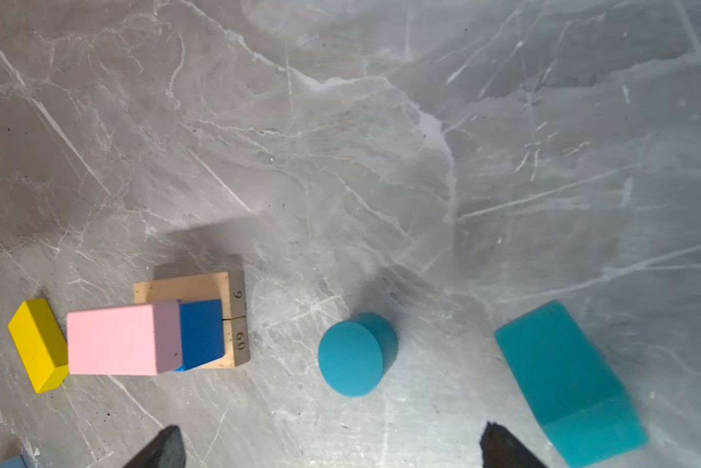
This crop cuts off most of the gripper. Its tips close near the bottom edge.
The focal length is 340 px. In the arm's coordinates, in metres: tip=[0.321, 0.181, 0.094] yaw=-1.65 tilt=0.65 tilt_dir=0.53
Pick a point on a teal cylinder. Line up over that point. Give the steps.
Teal cylinder: pixel (353, 357)
Spot straight below the gripper: (378, 386)
Error right in the image: about -0.011 m
Error up in the image: about 0.010 m
Image right, in the arm's axes = (cos(yaw), sin(yaw)) = (cos(-1.65), sin(-1.65)) = (-0.079, -0.997)
Image up, in the arm's axes = (-sin(yaw), cos(yaw)) = (0.997, -0.079)
Move = error right * image right + error up * image up = -0.011 * (-0.079, -0.997) + 0.010 * (0.997, -0.079) = (0.011, 0.010) m
Goal = tip + move = (0.321, 0.181) + (0.011, 0.010) = (0.332, 0.191) m
Distance to move = sqrt(0.011^2 + 0.010^2) = 0.015 m
Lined up before the move (within 0.02 m)? 0.015 < 0.02, so yes
